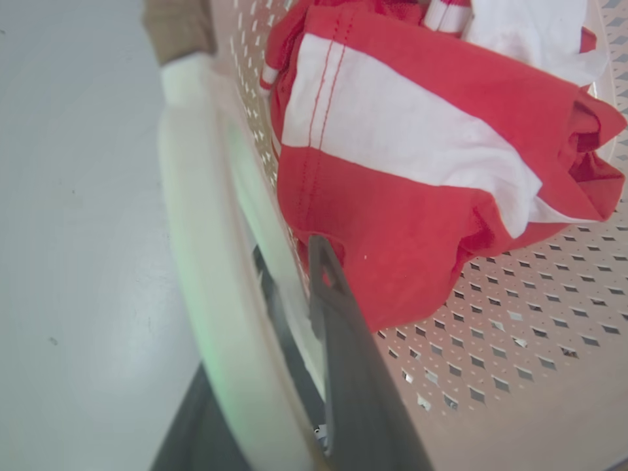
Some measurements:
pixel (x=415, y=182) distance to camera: 145 millimeters.
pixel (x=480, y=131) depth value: 139 millimeters.
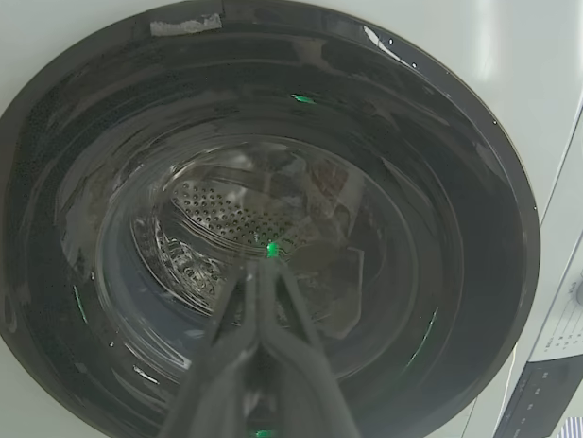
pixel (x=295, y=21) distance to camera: 297 millimeters.
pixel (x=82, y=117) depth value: 330 millimeters.
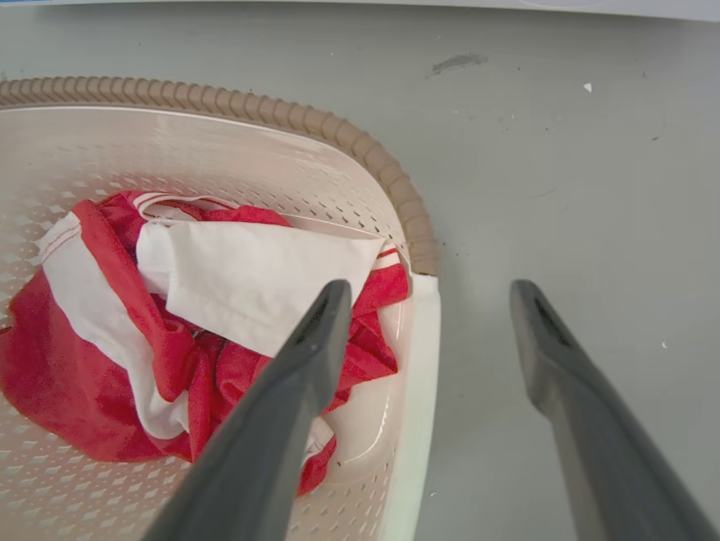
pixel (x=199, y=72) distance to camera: 367 millimeters.
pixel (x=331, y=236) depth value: 289 millimeters.
